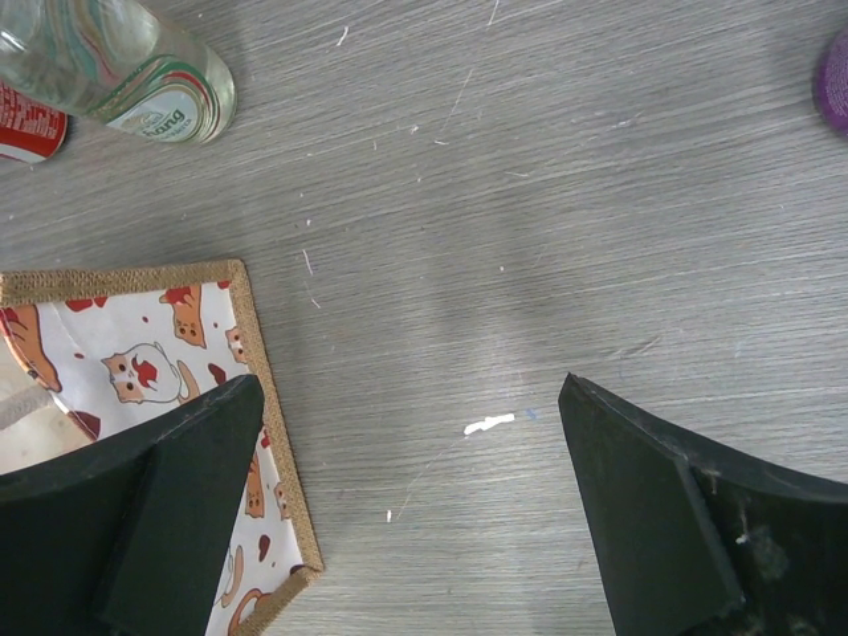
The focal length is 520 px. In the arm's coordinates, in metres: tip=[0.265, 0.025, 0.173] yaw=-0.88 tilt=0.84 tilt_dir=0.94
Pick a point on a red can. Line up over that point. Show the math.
Red can: pixel (33, 129)
Where the gripper would land: (488, 337)
Offset right in the picture: about -0.296 m
Offset up in the picture: about 0.135 m
Picture right, in the arm's axes = (cos(yaw), sin(yaw)) = (cos(-0.88), sin(-0.88)) = (0.637, -0.771)
Picture up, in the arm's axes = (-sin(yaw), cos(yaw)) = (0.771, 0.637)
Move = offset right * picture right + offset up * picture up = -0.296 * (0.637, -0.771) + 0.135 * (0.771, 0.637) = (-0.084, 0.314) m
New position = tip + move = (0.265, 0.025) + (-0.084, 0.314) = (0.181, 0.339) m
Length of the move = sqrt((-0.084)^2 + 0.314^2) = 0.325 m
Lined up before moving (within 0.02 m)? 0.325 >= 0.02, so no
